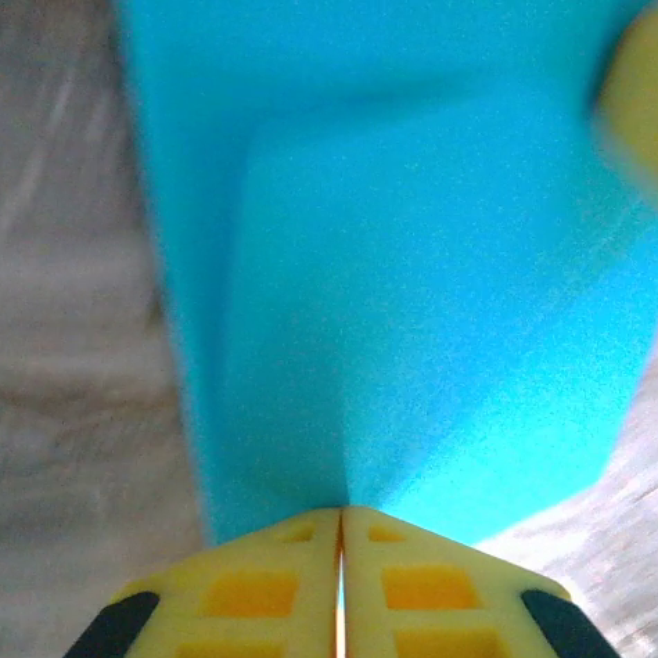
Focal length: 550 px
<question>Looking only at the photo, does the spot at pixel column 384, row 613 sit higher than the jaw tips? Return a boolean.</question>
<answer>False</answer>
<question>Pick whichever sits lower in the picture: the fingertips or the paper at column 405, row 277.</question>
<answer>The fingertips</answer>
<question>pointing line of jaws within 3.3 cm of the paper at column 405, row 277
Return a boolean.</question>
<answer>False</answer>
